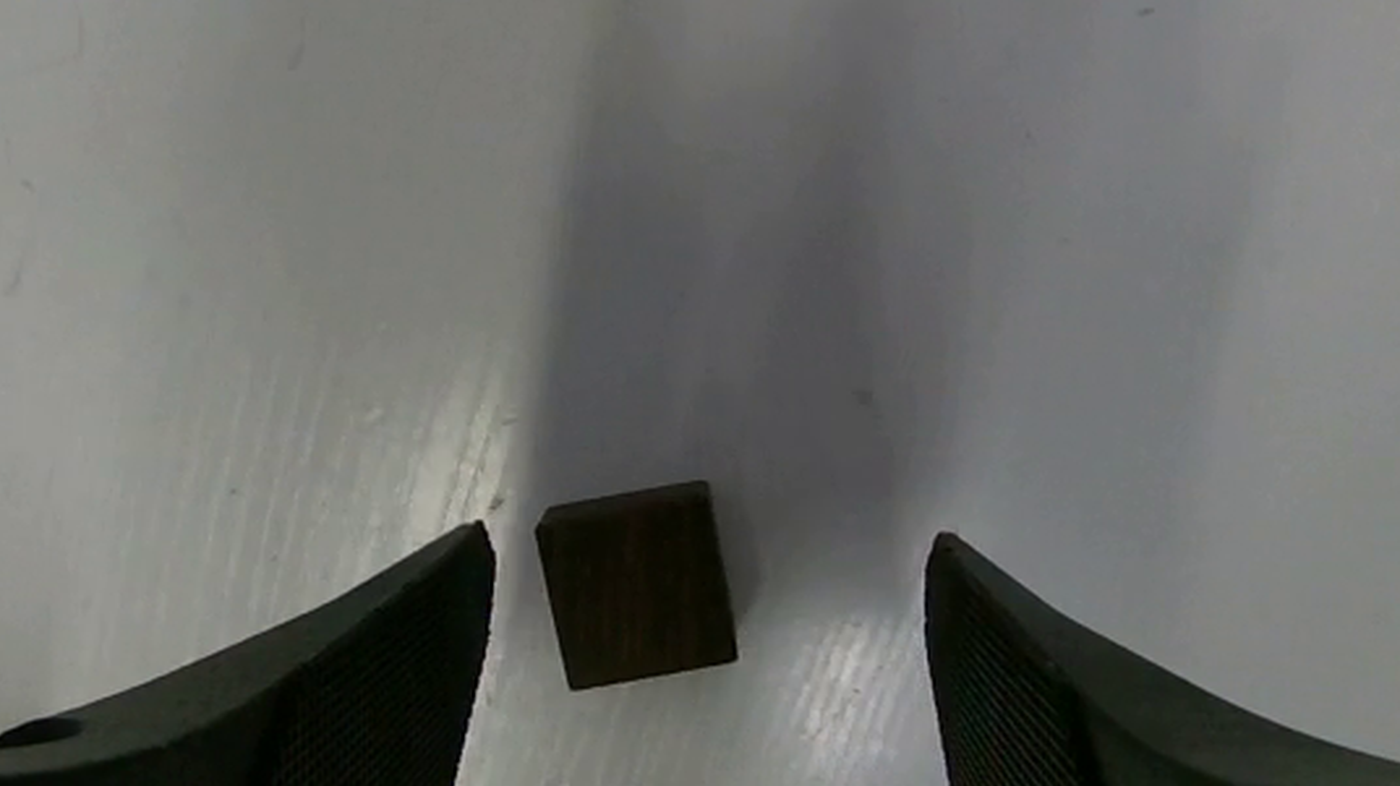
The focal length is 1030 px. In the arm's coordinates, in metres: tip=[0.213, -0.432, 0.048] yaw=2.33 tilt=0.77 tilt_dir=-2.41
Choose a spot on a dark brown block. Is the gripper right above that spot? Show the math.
Dark brown block: at (638, 583)
Spot straight below the gripper: (705, 512)
Gap right in the image ≈ -0.010 m
Gap up in the image ≈ -0.012 m
Image right, in the arm's axes = (cos(yaw), sin(yaw)) = (cos(2.33), sin(2.33)) = (-0.688, 0.725)
Image up, in the arm's axes = (-sin(yaw), cos(yaw)) = (-0.725, -0.688)
Move = gap right × image right + gap up × image up = -0.010 × (-0.688, 0.725) + (-0.012) × (-0.725, -0.688) = (0.016, 0.001) m
New position = tip + move = (0.213, -0.432) + (0.016, 0.001) = (0.229, -0.431) m
Length of the move = √(0.016² + 0.001²) = 0.016 m
Lined up (within 0.02 m)? 0.016 < 0.02, so yes
